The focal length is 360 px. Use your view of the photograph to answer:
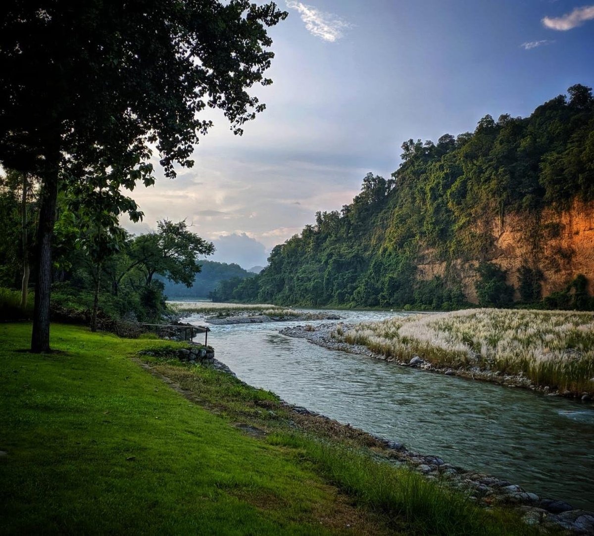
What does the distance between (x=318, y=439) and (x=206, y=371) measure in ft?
26.0

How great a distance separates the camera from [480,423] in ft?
38.7

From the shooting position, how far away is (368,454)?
812 cm

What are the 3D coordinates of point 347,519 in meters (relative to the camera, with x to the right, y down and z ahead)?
(0.65, 3.27, 4.68)

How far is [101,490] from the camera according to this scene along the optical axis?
167 inches

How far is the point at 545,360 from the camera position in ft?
54.3

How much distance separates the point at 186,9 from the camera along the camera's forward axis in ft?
27.1

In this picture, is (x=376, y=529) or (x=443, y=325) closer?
(x=376, y=529)

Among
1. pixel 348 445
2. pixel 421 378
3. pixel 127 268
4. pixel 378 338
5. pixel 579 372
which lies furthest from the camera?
pixel 127 268

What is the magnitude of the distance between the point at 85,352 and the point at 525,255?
8395cm

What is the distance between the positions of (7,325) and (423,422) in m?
19.7

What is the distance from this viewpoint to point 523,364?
17.4 metres

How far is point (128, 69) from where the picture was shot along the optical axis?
313 inches

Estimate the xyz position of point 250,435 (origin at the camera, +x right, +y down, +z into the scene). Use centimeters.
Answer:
(-104, 376, 809)

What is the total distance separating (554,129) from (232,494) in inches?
3958

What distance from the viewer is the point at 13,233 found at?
82.4ft

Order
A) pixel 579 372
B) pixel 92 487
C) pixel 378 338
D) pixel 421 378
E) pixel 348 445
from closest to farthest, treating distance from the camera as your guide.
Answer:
pixel 92 487 → pixel 348 445 → pixel 579 372 → pixel 421 378 → pixel 378 338

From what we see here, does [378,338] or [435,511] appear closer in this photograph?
[435,511]

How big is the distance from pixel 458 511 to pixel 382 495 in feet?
3.33

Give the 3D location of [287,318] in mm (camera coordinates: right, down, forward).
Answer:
(-1761, 9708, 69312)

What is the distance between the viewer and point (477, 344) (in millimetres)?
21141

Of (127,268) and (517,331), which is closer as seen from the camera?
(517,331)

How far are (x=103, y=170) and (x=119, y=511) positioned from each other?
28.0 ft
